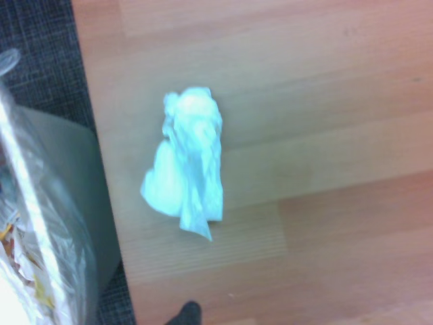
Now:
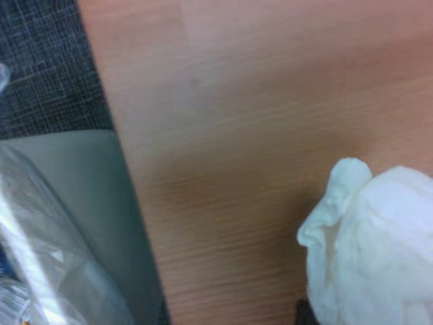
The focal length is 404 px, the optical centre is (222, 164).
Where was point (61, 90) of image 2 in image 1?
[49, 94]
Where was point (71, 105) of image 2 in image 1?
[56, 106]
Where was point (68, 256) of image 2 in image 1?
[46, 167]
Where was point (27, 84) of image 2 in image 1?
[22, 88]
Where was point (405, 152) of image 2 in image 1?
[216, 78]
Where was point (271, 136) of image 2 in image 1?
[153, 67]
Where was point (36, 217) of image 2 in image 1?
[28, 139]
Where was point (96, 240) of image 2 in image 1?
[66, 178]
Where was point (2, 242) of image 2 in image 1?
[5, 152]
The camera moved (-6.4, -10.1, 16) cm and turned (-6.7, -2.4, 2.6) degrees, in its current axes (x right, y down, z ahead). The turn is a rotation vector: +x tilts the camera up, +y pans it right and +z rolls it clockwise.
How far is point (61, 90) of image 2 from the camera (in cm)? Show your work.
Same point in image 1: (49, 94)
Lens distortion: small
Corrected for the turn = (49, 94) rotated by (6.7, 2.4, -2.6) degrees = (60, 54)
Disparity in y = 54 - 90 = -36 px
Pixels from centre = 54 - 164 = -110 px
Depth = (focal length * move down - pixels from centre * move ahead) / disparity = (404 * (-10.1) - (-110) * 16) / (-36) = (-4080.4 - (-1760)) / (-36) = -2320.4 / (-36) = 64.5 cm
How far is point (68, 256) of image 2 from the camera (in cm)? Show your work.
Same point in image 1: (46, 167)
Lens distortion: small
Corrected for the turn = (46, 167) rotated by (6.7, 2.4, -2.6) degrees = (64, 127)
Disparity in y = 127 - 256 = -129 px
Pixels from centre = 127 - 164 = -37 px
Depth = (focal length * move down - pixels from centre * move ahead) / disparity = (404 * (-10.1) - (-37) * 16) / (-129) = (-4080.4 - (-592)) / (-129) = -3488.4 / (-129) = 27.0 cm
